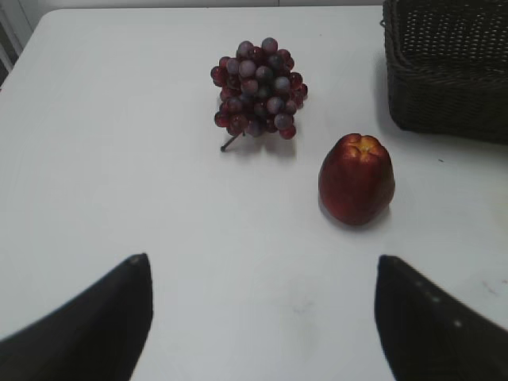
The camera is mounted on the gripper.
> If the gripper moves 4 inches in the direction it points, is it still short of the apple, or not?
Yes
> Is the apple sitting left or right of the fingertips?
Right
